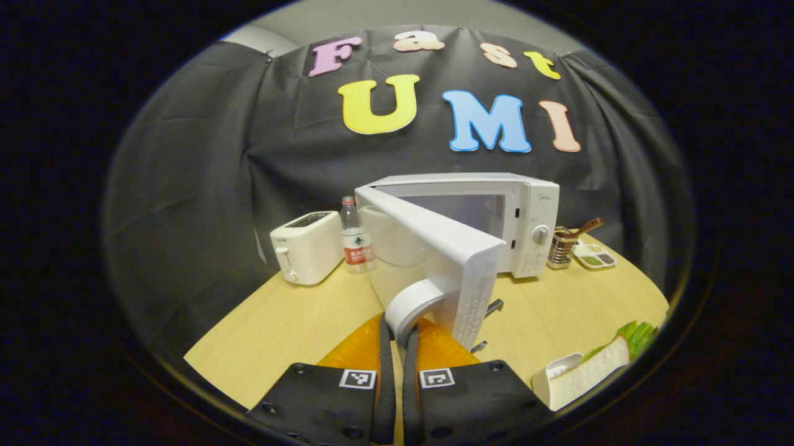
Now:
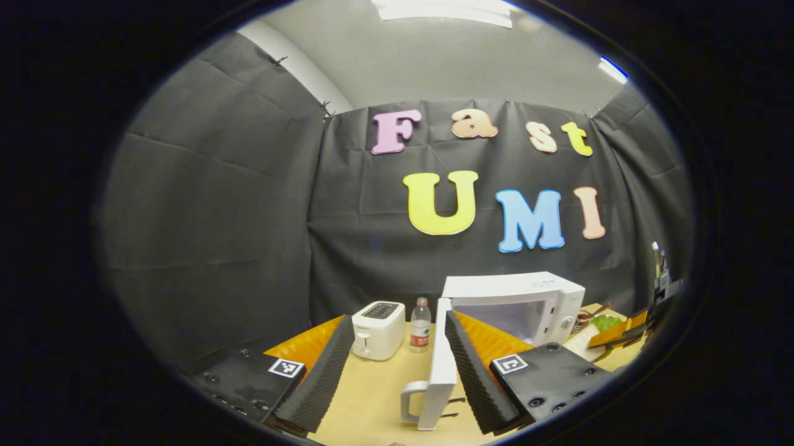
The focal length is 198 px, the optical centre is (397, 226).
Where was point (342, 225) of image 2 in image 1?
[278, 146]
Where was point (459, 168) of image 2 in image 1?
[399, 73]
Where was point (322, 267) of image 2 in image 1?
[265, 193]
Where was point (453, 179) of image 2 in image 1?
[392, 82]
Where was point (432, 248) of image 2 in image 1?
[373, 150]
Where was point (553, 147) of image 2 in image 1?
[512, 64]
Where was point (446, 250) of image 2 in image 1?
[389, 152]
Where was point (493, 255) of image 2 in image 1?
[444, 155]
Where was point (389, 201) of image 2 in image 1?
[323, 111]
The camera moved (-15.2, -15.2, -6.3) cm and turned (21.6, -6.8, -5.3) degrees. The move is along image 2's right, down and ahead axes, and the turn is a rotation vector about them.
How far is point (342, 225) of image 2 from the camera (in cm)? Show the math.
In image 1: (278, 146)
Lens distortion: too large to triangulate
Depth ≈ 95.7 cm
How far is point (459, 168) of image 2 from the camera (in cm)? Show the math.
In image 1: (399, 73)
Lens distortion: too large to triangulate
Depth ≈ 91.1 cm
